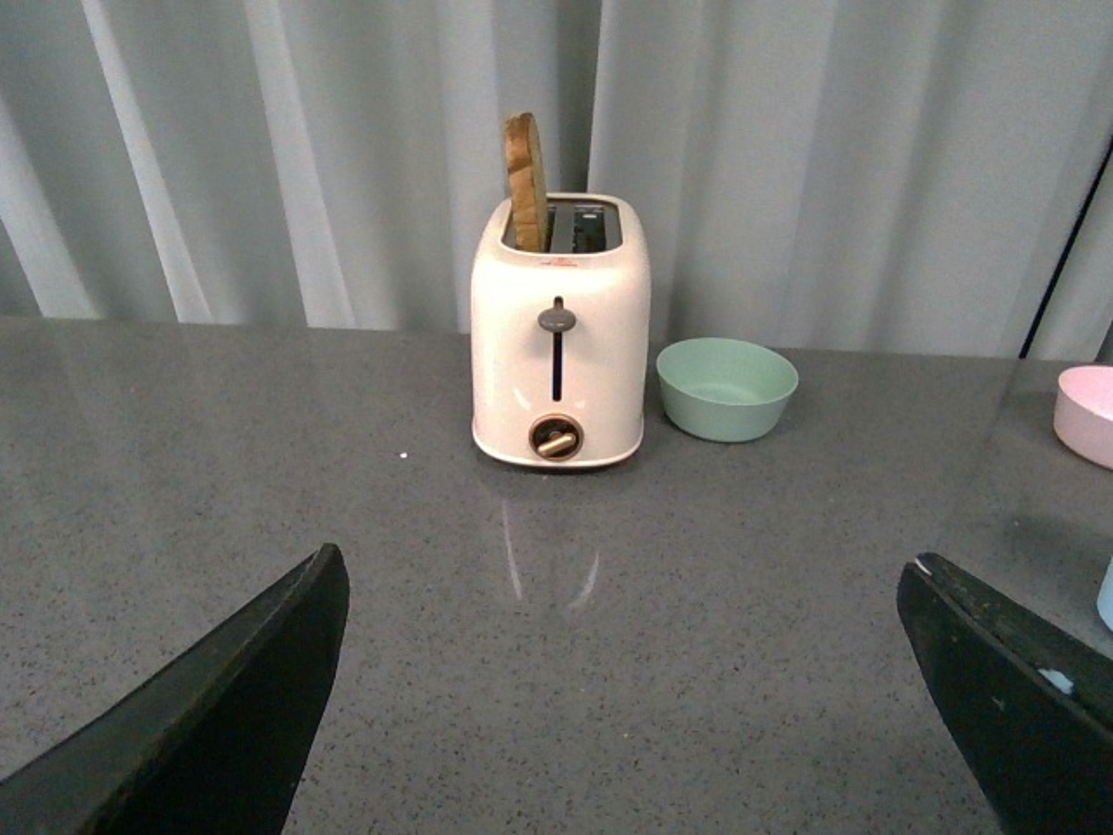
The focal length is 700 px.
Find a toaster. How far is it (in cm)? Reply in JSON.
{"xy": [562, 312], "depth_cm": 44.3}
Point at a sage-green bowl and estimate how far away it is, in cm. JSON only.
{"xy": [743, 383], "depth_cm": 64.3}
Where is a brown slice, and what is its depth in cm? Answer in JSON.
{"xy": [519, 134], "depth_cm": 48.7}
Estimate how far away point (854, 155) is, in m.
0.645
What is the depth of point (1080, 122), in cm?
60.5
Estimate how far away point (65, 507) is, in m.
0.499
